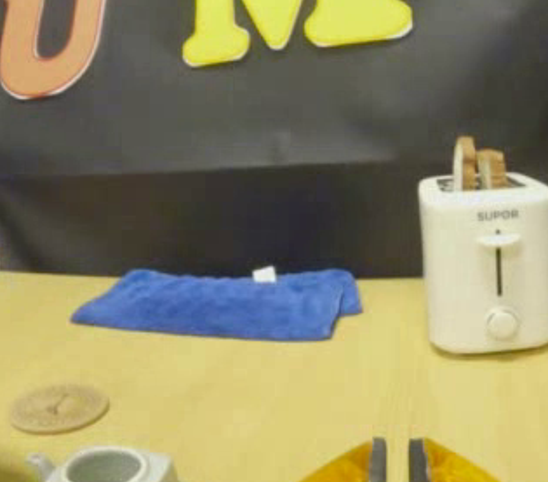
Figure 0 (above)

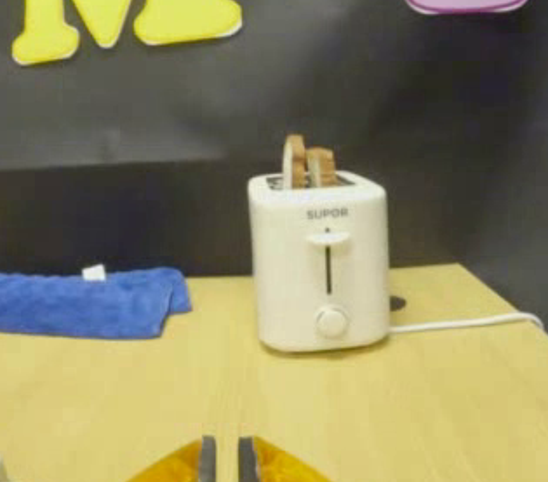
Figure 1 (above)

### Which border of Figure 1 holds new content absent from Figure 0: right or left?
Right

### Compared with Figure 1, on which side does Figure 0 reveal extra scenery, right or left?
Left

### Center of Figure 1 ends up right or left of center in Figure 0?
Right

